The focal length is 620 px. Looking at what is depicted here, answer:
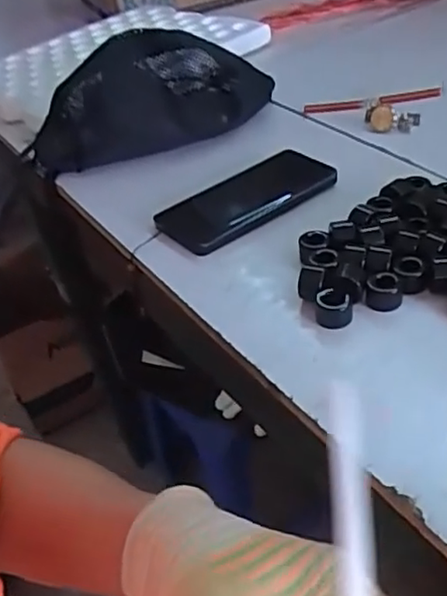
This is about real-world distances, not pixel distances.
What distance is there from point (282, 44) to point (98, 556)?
2.849ft

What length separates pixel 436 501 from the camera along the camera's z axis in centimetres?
31.2

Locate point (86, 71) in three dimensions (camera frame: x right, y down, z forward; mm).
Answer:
(-148, -246, 718)

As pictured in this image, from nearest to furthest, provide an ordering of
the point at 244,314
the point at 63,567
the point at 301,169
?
the point at 63,567
the point at 244,314
the point at 301,169

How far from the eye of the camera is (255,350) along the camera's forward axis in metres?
0.426

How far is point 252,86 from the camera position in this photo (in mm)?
748

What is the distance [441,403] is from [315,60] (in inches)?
28.46

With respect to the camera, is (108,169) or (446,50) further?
(446,50)

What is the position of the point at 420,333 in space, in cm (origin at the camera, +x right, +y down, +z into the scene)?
(13.6, 2.5, 41.5)

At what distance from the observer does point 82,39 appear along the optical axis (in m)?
1.053

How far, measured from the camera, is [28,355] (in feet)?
4.268

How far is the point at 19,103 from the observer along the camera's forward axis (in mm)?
852

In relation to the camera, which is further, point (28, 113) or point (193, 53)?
point (28, 113)

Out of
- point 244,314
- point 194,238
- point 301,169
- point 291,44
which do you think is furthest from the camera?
point 291,44

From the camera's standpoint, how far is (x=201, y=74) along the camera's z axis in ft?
2.407

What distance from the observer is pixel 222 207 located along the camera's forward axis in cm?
58.3

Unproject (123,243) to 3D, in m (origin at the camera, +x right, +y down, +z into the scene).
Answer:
(-0.087, -0.046, 0.561)

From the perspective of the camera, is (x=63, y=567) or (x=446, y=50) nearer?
(x=63, y=567)

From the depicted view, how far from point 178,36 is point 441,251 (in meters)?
0.437

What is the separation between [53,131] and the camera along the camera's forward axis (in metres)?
0.686

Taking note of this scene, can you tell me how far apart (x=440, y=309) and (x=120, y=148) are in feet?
1.294

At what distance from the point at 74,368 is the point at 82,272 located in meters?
0.472

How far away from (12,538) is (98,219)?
0.330 metres
